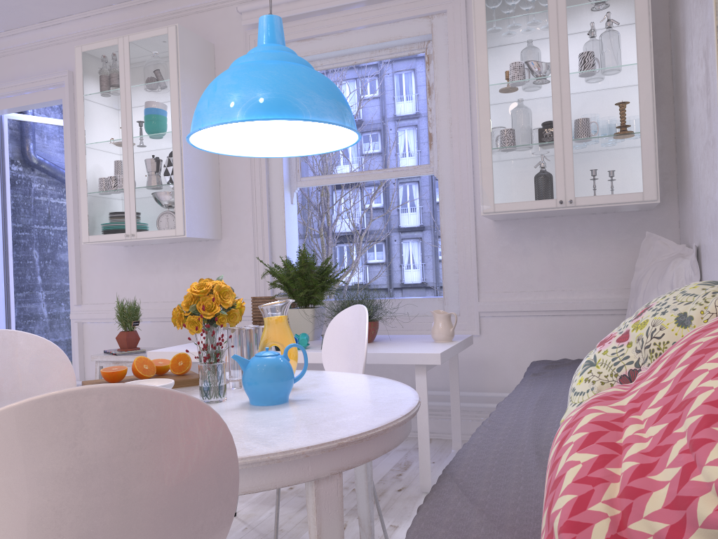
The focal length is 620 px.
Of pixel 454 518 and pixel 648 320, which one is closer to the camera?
pixel 454 518

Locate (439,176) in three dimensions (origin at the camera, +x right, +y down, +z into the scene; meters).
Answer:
(0.48, -0.55, 3.67)

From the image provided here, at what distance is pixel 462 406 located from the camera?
11.6ft

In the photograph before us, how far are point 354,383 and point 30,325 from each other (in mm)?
4379

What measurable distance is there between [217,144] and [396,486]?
1.69 m

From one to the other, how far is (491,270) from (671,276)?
989 mm

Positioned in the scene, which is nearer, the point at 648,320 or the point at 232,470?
the point at 232,470

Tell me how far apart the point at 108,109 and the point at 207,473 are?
3676 mm

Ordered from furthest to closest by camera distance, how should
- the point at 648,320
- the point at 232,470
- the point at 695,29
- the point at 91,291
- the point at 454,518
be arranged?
the point at 91,291 > the point at 695,29 > the point at 648,320 > the point at 454,518 > the point at 232,470

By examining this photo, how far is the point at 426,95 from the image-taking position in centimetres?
381

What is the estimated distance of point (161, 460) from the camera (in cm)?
80

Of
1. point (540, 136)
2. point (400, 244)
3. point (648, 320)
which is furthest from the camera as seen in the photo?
point (400, 244)

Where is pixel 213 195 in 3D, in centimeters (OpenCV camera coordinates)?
(-96, -49, 409)

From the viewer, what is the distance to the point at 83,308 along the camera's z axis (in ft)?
15.0

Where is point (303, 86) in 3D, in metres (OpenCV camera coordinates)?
(-0.16, -0.54, 1.83)

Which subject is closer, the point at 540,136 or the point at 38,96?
the point at 540,136

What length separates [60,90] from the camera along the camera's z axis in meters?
4.72

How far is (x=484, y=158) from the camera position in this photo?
3145mm

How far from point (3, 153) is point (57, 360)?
399 cm

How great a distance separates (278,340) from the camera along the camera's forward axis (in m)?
1.82

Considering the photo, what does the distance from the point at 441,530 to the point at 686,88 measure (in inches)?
96.2

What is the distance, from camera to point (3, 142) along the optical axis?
205 inches

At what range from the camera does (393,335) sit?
344cm
